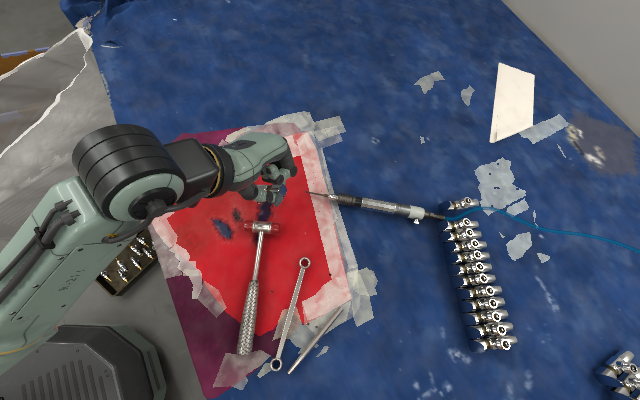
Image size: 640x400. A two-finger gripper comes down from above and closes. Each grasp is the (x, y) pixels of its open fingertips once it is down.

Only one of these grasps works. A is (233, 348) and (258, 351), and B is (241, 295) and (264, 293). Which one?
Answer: B

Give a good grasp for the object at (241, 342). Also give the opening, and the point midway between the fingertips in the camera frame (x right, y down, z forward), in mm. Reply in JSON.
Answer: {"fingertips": [[244, 282], [265, 281]], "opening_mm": 37, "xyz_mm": [-117, 148, 478]}

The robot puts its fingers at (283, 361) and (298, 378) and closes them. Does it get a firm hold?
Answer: No

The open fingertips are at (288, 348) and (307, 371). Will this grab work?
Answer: No

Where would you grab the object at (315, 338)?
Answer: [[317, 321], [331, 336]]

